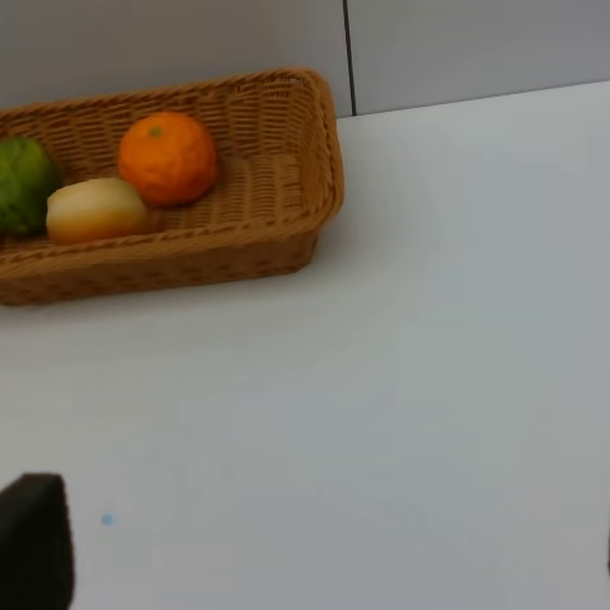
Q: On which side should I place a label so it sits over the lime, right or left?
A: left
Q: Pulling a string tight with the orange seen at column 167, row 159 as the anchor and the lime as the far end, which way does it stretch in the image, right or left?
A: left
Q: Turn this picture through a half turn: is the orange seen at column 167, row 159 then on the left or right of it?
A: right
